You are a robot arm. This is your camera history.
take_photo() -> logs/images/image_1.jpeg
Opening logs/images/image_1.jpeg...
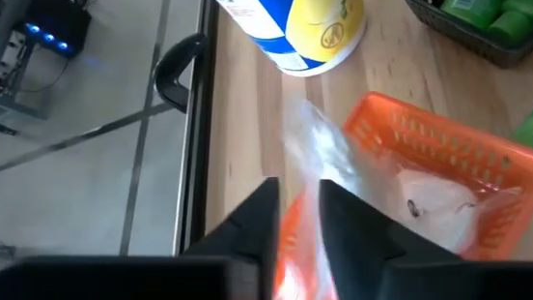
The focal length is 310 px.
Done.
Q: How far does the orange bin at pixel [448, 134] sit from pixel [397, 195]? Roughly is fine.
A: 5 cm.
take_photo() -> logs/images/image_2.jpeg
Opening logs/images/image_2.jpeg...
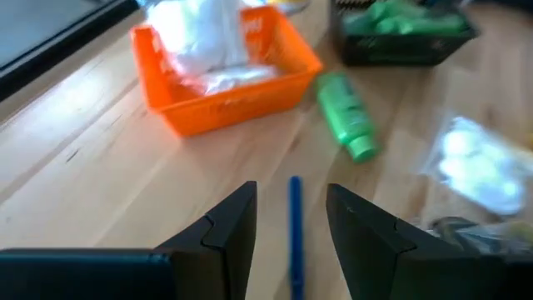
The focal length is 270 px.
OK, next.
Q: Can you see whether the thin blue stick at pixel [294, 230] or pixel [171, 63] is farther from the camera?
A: Pixel [171, 63].
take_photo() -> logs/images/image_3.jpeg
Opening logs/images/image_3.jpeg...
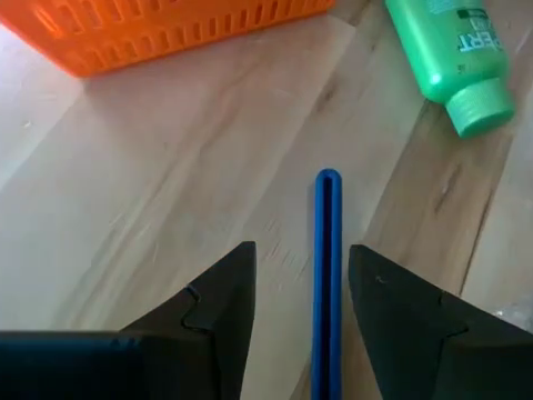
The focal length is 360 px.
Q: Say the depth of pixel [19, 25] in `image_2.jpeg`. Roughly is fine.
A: 31 cm.
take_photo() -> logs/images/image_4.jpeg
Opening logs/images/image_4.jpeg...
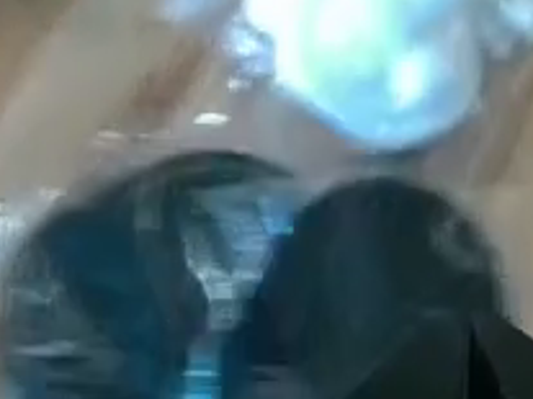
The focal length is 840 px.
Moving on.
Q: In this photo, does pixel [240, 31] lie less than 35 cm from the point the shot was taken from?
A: Yes.
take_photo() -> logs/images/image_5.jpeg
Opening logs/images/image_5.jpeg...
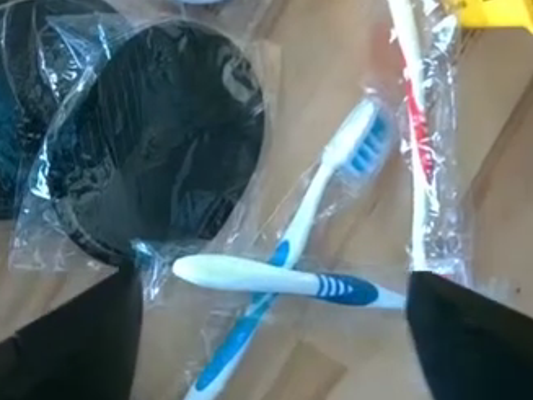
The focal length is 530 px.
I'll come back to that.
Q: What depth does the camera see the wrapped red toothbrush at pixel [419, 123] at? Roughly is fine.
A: 23 cm.
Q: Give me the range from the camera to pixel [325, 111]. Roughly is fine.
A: 23 cm.
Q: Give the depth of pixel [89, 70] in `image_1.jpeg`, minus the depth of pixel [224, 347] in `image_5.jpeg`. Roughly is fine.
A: 251 cm.
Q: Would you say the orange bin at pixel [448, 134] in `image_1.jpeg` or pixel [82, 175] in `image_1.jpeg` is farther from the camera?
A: Pixel [82, 175] in `image_1.jpeg`.
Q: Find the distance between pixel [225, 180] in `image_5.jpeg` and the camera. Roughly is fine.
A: 21 cm.
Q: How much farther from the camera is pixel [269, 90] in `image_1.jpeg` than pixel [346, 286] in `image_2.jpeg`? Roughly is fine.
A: 15 cm.
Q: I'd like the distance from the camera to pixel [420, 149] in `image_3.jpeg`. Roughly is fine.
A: 15 cm.
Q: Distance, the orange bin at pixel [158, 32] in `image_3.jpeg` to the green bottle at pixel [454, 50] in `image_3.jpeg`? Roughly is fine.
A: 12 cm.
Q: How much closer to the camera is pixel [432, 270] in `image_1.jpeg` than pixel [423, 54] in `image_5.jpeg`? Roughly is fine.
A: 19 cm.
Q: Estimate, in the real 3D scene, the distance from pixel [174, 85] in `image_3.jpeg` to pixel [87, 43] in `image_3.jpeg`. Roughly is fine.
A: 4 cm.
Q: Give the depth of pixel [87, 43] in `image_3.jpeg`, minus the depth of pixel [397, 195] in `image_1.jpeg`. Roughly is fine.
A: -7 cm.
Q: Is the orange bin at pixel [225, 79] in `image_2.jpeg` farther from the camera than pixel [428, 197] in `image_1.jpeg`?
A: Yes.
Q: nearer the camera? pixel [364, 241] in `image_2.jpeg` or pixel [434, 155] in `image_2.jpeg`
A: Pixel [364, 241] in `image_2.jpeg`.
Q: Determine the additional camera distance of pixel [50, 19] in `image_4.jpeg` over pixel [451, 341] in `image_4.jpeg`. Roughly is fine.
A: 17 cm.
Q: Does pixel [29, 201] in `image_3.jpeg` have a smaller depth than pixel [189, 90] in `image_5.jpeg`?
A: Yes.
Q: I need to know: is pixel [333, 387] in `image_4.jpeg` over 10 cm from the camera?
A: Yes.
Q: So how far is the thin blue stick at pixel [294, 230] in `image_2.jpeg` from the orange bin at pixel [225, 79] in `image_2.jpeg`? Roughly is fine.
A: 14 cm.
